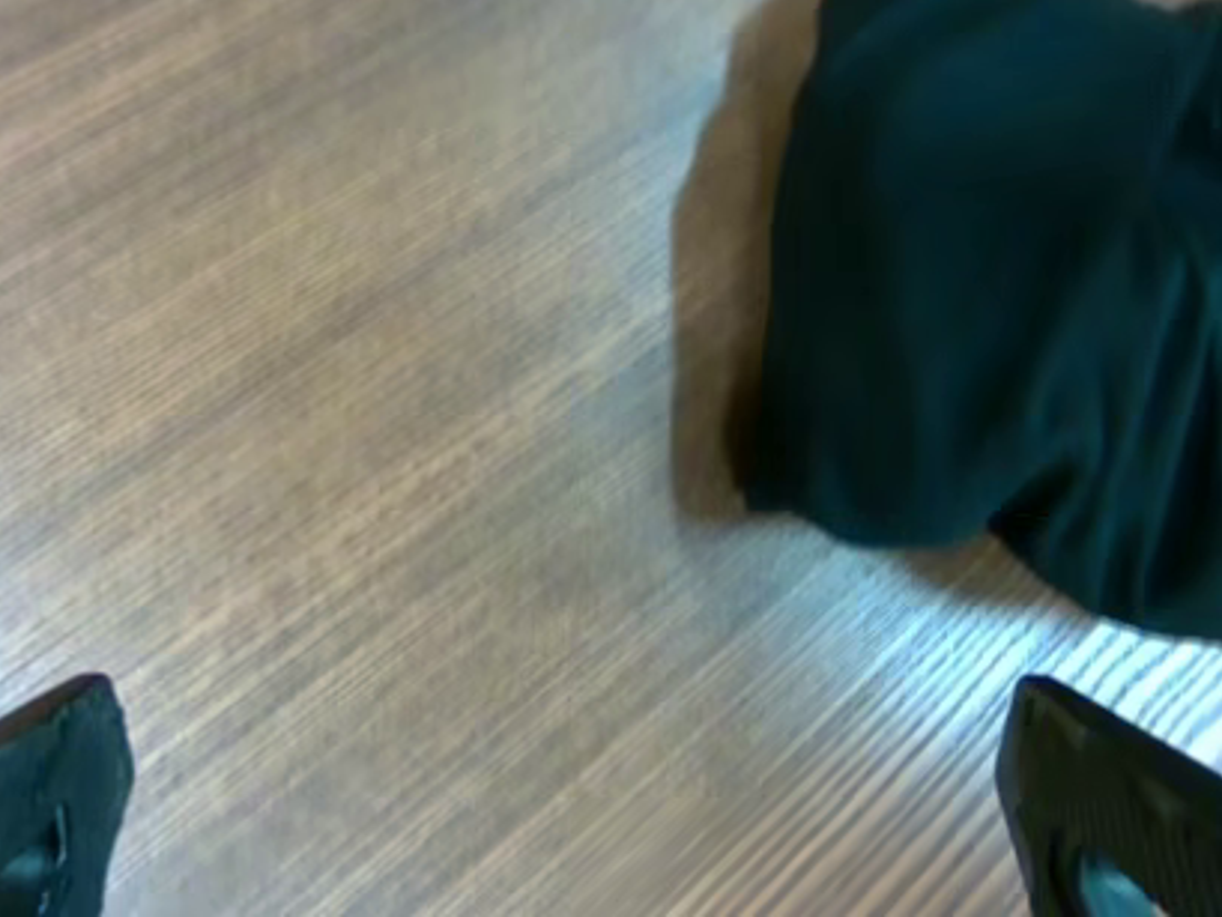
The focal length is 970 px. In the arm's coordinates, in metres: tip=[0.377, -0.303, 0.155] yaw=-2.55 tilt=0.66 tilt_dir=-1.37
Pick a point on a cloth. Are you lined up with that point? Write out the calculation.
Cloth: at (1044, 383)
Where the gripper would land if lowered straight down: (390, 600)
Error right in the picture ≈ 0.165 m
Error up in the picture ≈ 0.057 m
Picture right, in the arm's axes = (cos(yaw), sin(yaw)) = (cos(-2.55), sin(-2.55)) = (-0.830, -0.558)
Picture up, in the arm's axes = (-sin(yaw), cos(yaw)) = (0.558, -0.830)
Move = error right * picture right + error up * picture up = 0.165 * (-0.830, -0.558) + 0.057 * (0.558, -0.830) = (-0.105, -0.139) m
Target = tip + move = (0.377, -0.303) + (-0.105, -0.139) = (0.272, -0.442) m
Distance to move = sqrt((-0.105)^2 + (-0.139)^2) = 0.174 m
Lined up (within 0.02 m)? 0.174 >= 0.02, so no
